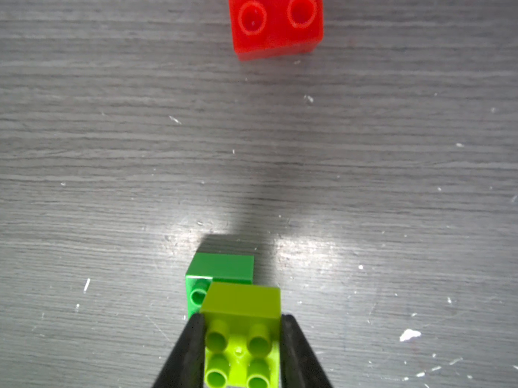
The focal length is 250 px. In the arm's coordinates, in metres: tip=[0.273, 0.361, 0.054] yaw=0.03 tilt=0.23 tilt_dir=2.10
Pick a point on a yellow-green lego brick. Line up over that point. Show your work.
Yellow-green lego brick: at (240, 344)
Where the gripper would land: (251, 326)
Gap right in the image: about -0.003 m
Gap up in the image: about -0.002 m
Image right, in the arm's axes = (cos(yaw), sin(yaw)) = (cos(0.03), sin(0.03)) = (1.000, 0.030)
Image up, in the arm's axes = (-sin(yaw), cos(yaw)) = (-0.030, 1.000)
Move = gap right * image right + gap up * image up = -0.003 * (1.000, 0.030) + (-0.002) * (-0.030, 1.000) = (-0.003, -0.002) m
Target = tip + move = (0.273, 0.361) + (-0.003, -0.002) = (0.270, 0.359) m
Length of the move = sqrt((-0.003)^2 + (-0.002)^2) = 0.004 m
Already lined up (within 0.02 m)? 0.004 < 0.02, so yes
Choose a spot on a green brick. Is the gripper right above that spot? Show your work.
Green brick: at (214, 272)
Where the gripper would land: (251, 326)
Gap right in the image: about -0.020 m
Gap up in the image: about 0.005 m
Image right, in the arm's axes = (cos(yaw), sin(yaw)) = (cos(0.03), sin(0.03)) = (1.000, 0.030)
Image up, in the arm's axes = (-sin(yaw), cos(yaw)) = (-0.030, 1.000)
Move = gap right * image right + gap up * image up = -0.020 * (1.000, 0.030) + 0.005 * (-0.030, 1.000) = (-0.020, 0.004) m
Target = tip + move = (0.273, 0.361) + (-0.020, 0.004) = (0.253, 0.365) m
Length of the move = sqrt((-0.020)^2 + 0.004^2) = 0.02040 m
Lined up (within 0.02 m)? 0.02040 >= 0.02, so no
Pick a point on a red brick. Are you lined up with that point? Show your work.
Red brick: at (276, 9)
Where the gripper would land: (251, 326)
Gap right in the image: about 0.006 m
Gap up in the image: about 0.104 m
Image right, in the arm's axes = (cos(yaw), sin(yaw)) = (cos(0.03), sin(0.03)) = (1.000, 0.030)
Image up, in the arm's axes = (-sin(yaw), cos(yaw)) = (-0.030, 1.000)
Move = gap right * image right + gap up * image up = 0.006 * (1.000, 0.030) + 0.104 * (-0.030, 1.000) = (0.003, 0.104) m
Target = tip + move = (0.273, 0.361) + (0.003, 0.104) = (0.276, 0.465) m
Length of the move = sqrt(0.003^2 + 0.104^2) = 0.104 m
Lined up (within 0.02 m)? 0.104 >= 0.02, so no
